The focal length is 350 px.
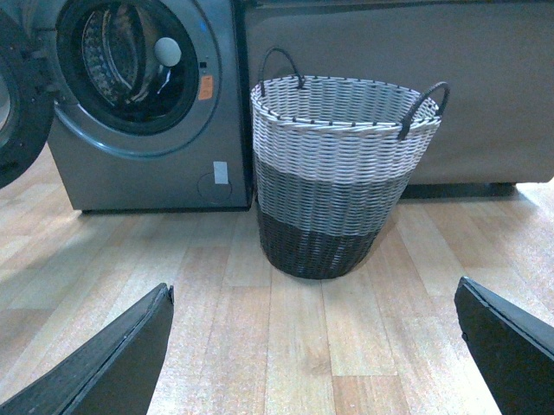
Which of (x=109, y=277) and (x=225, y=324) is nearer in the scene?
(x=225, y=324)

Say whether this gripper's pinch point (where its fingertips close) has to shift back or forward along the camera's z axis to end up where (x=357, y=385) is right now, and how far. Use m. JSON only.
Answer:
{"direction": "forward", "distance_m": 0.524}

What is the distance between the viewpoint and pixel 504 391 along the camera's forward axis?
80 millimetres

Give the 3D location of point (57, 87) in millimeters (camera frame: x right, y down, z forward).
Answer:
(-546, -309, 848)

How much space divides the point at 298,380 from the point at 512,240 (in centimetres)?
76.1

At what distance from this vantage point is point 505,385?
0.079m

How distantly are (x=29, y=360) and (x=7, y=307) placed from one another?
0.214m

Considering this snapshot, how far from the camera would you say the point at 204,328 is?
75.2 cm

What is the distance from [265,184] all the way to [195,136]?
0.297m

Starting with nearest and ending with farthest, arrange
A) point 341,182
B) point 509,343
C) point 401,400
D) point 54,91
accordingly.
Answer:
point 509,343, point 401,400, point 341,182, point 54,91

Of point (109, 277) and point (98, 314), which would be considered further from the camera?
point (109, 277)

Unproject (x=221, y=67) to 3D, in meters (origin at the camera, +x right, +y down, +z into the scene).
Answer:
(-0.143, -0.368, 0.876)

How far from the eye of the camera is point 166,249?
39.26 inches

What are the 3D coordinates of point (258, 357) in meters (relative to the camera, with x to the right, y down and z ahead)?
(-0.038, 0.291, 0.685)

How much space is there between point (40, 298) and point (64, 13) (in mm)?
673

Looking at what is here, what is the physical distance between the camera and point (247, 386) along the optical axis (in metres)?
0.631

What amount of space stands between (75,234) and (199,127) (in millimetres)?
527

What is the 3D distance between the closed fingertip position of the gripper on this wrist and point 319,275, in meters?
0.788

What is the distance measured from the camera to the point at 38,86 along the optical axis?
2.778ft

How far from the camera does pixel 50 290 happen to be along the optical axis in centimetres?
86.2

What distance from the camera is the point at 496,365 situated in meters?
0.082

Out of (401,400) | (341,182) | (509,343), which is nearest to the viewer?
(509,343)

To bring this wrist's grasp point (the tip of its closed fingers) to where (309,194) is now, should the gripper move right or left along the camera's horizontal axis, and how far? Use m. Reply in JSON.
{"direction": "right", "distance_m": 0.060}

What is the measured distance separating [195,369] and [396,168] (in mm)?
565

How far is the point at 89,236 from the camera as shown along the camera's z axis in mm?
1055

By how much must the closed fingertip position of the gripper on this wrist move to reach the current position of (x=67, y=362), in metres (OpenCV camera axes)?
(-0.051, 0.008, -0.031)
